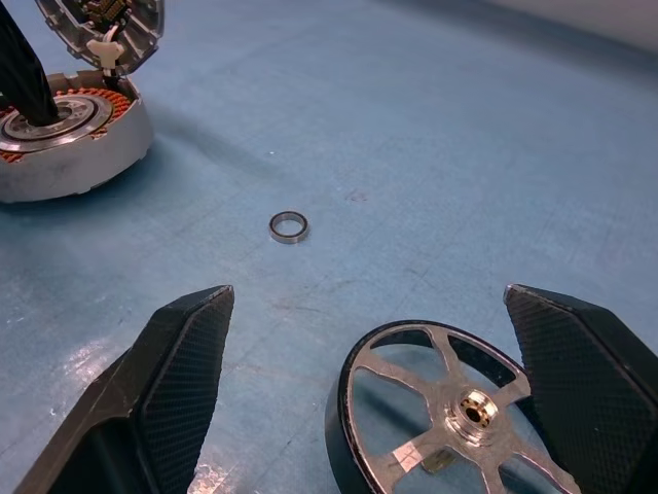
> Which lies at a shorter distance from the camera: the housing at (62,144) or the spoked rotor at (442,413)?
the spoked rotor
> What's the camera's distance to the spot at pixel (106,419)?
0.059 m
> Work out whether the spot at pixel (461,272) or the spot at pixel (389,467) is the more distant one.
the spot at pixel (461,272)
